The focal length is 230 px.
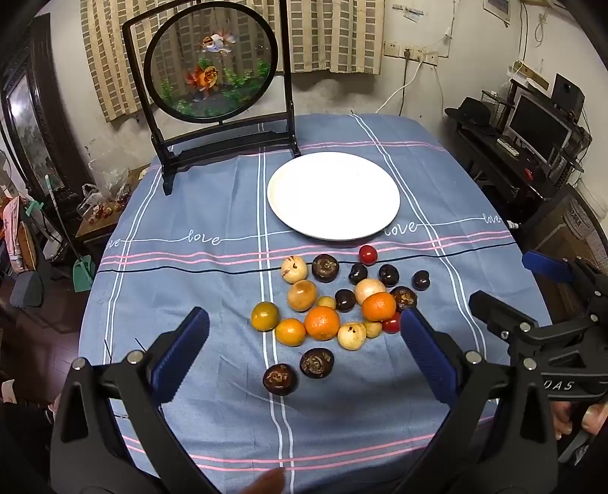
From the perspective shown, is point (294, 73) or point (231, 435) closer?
point (231, 435)

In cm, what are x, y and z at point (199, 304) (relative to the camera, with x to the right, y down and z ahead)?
(-16.0, 9.7, 32.4)

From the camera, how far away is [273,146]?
0.61 m

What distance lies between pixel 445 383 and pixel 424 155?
0.61 metres

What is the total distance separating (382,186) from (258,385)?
42.9 cm

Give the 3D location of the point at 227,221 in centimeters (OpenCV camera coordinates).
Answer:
(-14.9, -3.9, 43.8)

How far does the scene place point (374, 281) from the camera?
32.0 centimetres

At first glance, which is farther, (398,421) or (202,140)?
(202,140)

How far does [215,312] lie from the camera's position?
12.52 inches

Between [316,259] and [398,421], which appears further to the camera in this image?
[316,259]

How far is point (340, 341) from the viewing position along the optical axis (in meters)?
0.28

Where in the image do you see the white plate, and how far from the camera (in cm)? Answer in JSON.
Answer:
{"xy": [333, 195], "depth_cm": 46.6}

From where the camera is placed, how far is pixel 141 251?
388 millimetres

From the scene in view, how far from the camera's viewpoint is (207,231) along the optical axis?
421mm

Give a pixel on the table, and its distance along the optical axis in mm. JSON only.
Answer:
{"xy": [213, 425], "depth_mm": 217}

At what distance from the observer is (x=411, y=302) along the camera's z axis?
0.30 m

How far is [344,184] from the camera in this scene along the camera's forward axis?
0.49 meters

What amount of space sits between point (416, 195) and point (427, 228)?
0.09 meters

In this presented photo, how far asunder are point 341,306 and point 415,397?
0.563ft
